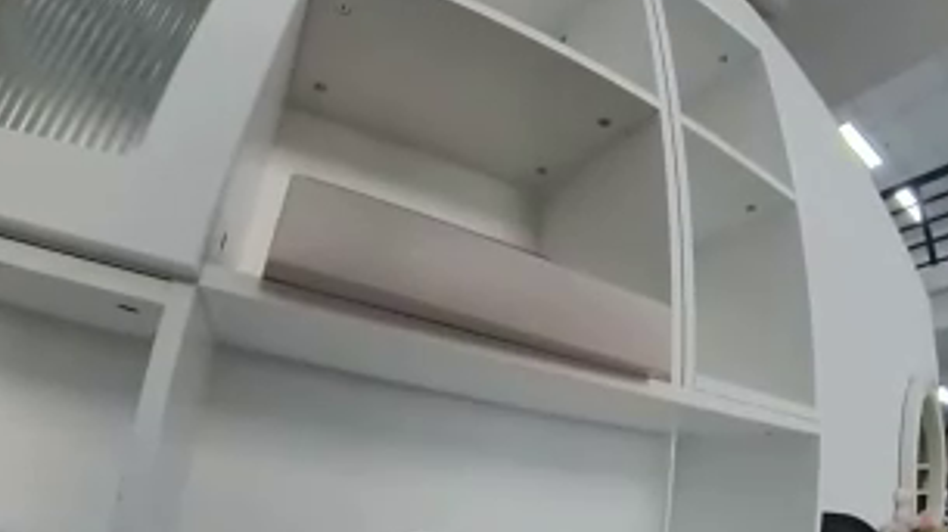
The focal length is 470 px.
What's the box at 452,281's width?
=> 6.5 centimetres
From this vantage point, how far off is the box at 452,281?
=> 29.8 centimetres
